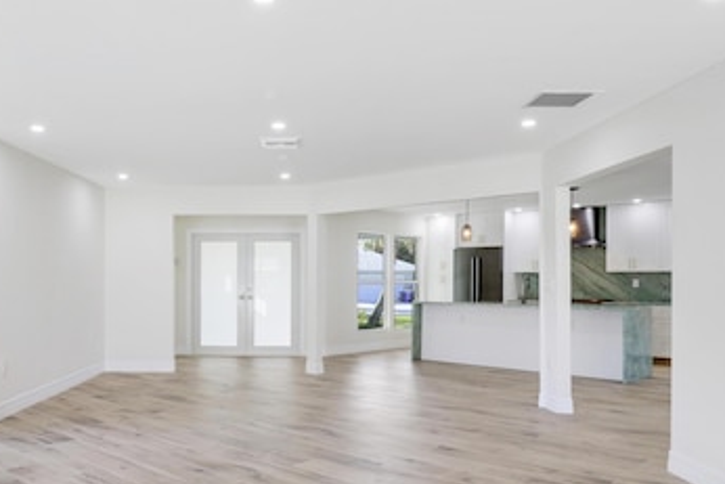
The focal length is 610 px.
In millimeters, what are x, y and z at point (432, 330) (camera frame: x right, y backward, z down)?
(1031, -9680, 1387)

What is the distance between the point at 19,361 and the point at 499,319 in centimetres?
634

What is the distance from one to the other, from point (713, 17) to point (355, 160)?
3.71m

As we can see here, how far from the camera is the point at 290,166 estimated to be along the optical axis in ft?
22.3

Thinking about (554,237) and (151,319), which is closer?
(554,237)

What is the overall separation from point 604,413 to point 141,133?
4.96 metres

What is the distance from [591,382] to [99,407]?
18.9 feet

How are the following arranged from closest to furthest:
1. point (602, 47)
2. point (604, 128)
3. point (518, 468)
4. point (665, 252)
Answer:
point (602, 47)
point (518, 468)
point (604, 128)
point (665, 252)

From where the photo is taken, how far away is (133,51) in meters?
3.25

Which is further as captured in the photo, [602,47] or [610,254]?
[610,254]

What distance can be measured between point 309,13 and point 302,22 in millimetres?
97

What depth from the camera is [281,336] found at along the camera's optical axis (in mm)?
9941

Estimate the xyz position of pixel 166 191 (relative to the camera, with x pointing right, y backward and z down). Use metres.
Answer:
(-2.70, -8.08, -0.69)

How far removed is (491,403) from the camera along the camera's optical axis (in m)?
6.43

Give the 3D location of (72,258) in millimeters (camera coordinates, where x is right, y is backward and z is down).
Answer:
(-3395, -6680, 192)

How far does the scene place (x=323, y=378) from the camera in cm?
785

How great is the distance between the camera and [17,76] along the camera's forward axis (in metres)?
3.54

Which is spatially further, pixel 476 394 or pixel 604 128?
pixel 476 394

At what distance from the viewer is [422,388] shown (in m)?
7.24

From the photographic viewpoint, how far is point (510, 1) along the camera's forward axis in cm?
294

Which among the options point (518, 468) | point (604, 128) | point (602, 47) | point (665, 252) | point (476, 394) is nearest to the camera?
point (602, 47)

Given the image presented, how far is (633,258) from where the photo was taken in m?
9.81

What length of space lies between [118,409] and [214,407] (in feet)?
3.08
